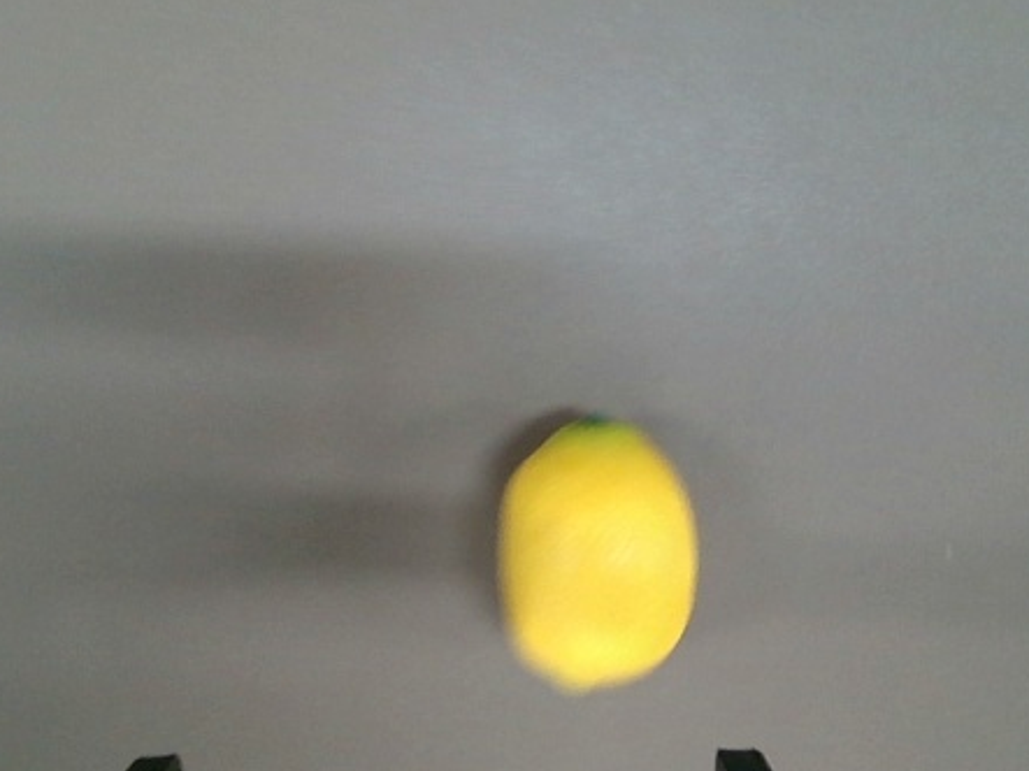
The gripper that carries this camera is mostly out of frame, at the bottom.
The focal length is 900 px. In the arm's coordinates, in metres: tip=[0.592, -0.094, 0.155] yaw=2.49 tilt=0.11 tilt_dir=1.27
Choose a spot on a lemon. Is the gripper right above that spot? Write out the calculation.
Lemon: at (600, 563)
Going straight down, the gripper lands at: (456, 510)
Gap right in the picture ≈ 0.042 m
Gap up in the picture ≈ 0.002 m
Picture right, in the arm's axes = (cos(yaw), sin(yaw)) = (cos(2.49), sin(2.49)) = (-0.795, 0.606)
Picture up, in the arm's axes = (-sin(yaw), cos(yaw)) = (-0.606, -0.795)
Move = gap right × picture right + gap up × picture up = 0.042 × (-0.795, 0.606) + 0.002 × (-0.606, -0.795) = (-0.035, 0.024) m
Target = tip + move = (0.592, -0.094) + (-0.035, 0.024) = (0.557, -0.070) m
Distance to move = √((-0.035)² + 0.024²) = 0.042 m
Lined up (within 0.02 m)? 0.042 ≥ 0.02, so no
